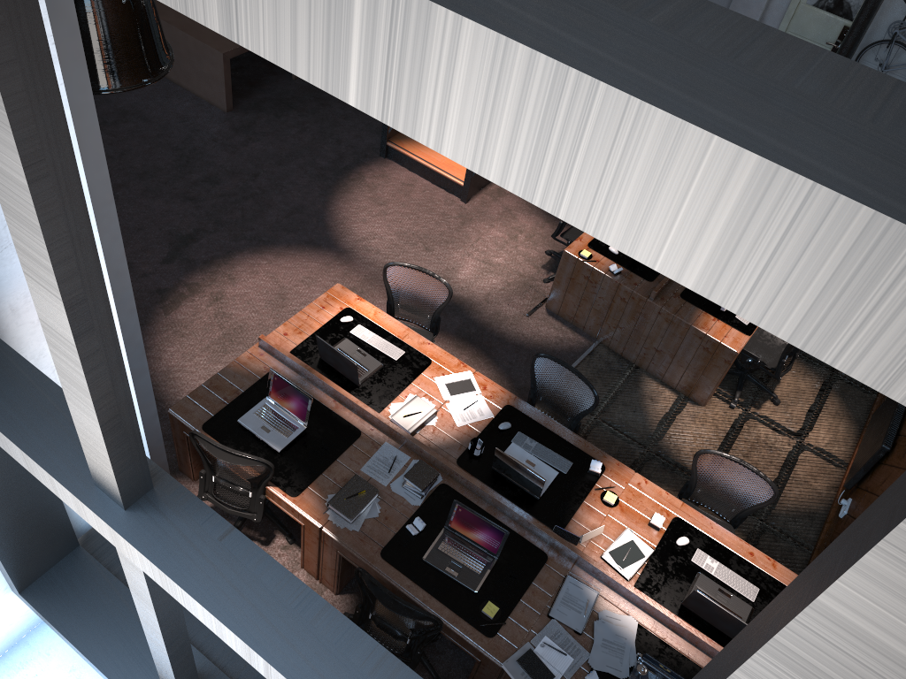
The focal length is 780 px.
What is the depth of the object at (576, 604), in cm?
474.1
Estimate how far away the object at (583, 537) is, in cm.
505.3
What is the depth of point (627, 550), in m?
5.003
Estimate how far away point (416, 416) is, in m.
5.503
